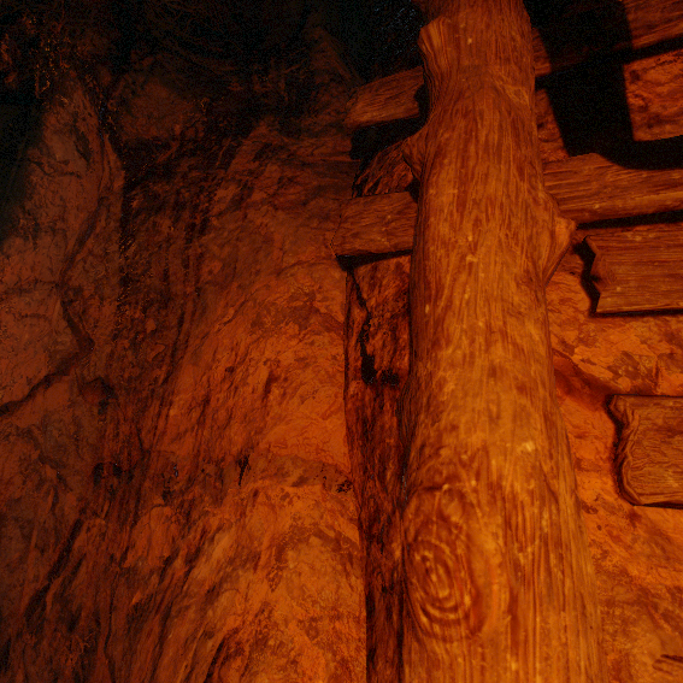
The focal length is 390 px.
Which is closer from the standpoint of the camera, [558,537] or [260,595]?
[558,537]

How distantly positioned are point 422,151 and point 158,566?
6.05 feet

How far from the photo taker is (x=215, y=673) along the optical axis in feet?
3.65

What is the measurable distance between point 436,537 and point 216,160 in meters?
2.57

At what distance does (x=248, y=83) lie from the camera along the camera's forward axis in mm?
2725

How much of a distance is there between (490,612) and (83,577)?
2189 mm

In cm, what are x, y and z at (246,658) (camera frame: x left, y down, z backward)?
(27, 88, -108)

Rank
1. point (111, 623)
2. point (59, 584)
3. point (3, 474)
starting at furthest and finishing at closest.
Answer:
point (3, 474)
point (59, 584)
point (111, 623)

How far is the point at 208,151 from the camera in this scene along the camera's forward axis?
255 centimetres

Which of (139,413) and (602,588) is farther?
(139,413)

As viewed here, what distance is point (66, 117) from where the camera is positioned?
2.90 metres

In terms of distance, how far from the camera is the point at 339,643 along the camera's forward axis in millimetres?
1076

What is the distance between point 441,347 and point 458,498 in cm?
32

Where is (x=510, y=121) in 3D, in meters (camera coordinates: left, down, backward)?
(-0.44, -0.58, -1.01)

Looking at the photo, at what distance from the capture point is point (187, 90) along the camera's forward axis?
2.67 meters

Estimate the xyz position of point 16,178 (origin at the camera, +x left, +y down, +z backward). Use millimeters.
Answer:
(2599, -1300, -3049)

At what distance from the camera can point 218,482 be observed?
1579 millimetres

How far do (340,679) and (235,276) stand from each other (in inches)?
66.1

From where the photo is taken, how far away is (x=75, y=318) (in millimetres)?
2544

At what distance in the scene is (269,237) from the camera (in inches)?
79.0

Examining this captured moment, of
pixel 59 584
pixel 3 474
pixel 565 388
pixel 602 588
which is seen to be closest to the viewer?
pixel 602 588

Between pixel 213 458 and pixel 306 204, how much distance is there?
1.36 m

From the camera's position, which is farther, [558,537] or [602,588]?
[602,588]
